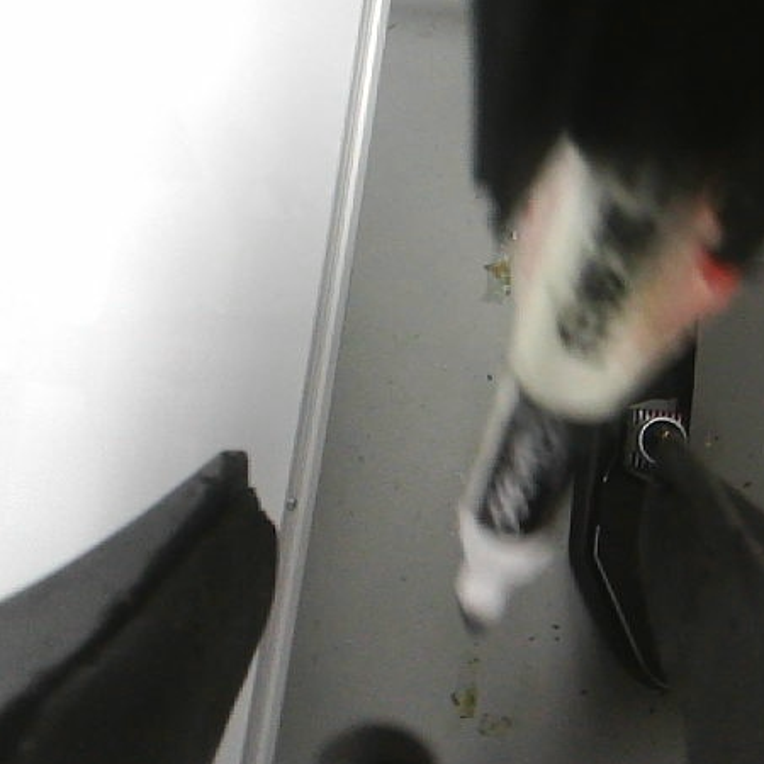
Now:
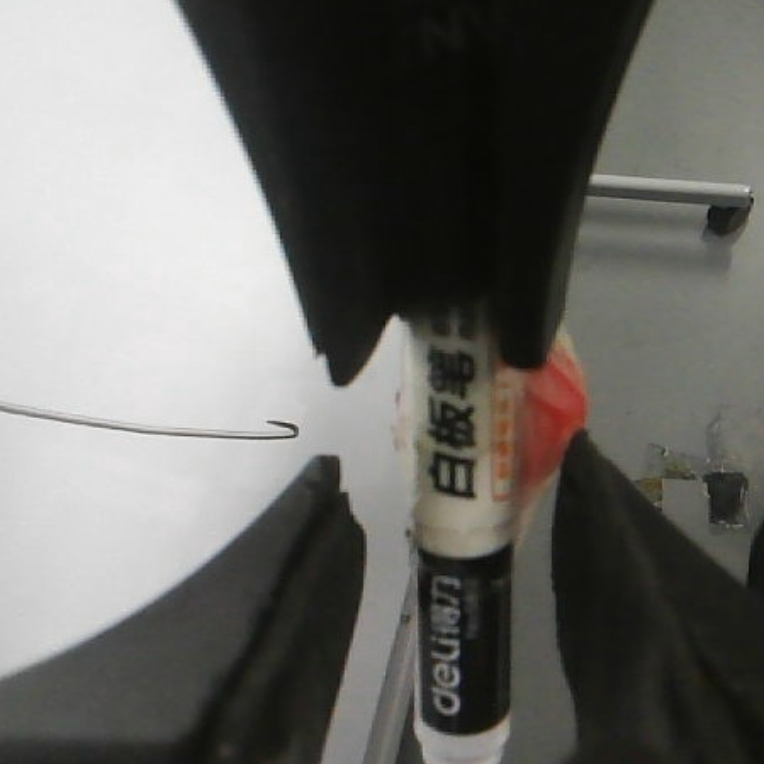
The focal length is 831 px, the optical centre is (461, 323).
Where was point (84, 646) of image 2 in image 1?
on the gripper
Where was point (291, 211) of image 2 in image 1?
moved
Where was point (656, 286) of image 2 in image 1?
hidden
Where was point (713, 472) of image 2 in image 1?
hidden
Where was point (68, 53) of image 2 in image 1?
out of view
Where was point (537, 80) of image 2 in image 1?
moved
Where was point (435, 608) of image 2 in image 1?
moved
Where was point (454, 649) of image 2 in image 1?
moved
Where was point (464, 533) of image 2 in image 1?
moved
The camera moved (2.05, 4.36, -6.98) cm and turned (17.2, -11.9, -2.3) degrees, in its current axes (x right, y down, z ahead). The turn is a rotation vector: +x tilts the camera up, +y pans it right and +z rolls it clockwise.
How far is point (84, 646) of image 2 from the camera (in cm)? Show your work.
Same point in image 1: it moves with the camera, so can't triangulate
Depth ≈ 7.0 cm
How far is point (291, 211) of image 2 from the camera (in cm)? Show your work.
Same point in image 1: it moved, so can't triangulate
Depth ≈ 8.9 cm
